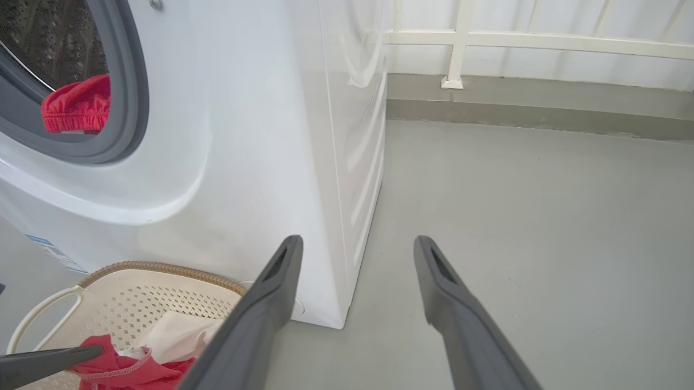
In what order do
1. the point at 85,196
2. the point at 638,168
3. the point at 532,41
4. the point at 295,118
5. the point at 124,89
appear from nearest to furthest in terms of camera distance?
the point at 295,118, the point at 124,89, the point at 85,196, the point at 638,168, the point at 532,41

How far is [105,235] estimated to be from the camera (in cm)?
40.5

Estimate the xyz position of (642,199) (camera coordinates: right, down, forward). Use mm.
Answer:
(748, 10, 673)

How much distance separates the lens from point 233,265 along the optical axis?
1.218 feet

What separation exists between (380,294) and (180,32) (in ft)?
1.553

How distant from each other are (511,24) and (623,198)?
0.690 meters

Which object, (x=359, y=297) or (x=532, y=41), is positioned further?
(x=532, y=41)

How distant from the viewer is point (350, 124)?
1.086 ft

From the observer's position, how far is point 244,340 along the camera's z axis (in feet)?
0.207

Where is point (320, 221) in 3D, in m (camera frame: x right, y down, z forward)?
(-0.027, 0.026, 0.275)

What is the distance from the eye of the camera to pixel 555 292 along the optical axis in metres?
0.499

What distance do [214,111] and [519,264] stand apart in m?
0.597

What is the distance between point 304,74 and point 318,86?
2.6 centimetres

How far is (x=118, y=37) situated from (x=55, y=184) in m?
0.301

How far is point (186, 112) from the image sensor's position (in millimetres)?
249

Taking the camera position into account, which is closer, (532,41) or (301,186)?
(301,186)

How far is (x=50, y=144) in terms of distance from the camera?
1.075ft

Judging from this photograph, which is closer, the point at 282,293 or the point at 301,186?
the point at 282,293

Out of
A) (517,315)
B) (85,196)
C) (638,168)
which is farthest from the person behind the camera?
(638,168)

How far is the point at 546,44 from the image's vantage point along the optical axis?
952 mm

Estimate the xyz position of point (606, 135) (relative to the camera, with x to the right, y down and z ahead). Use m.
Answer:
(0.860, -0.198, 0.909)

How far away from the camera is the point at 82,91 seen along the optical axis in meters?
0.292

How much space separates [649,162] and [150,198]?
48.20 inches
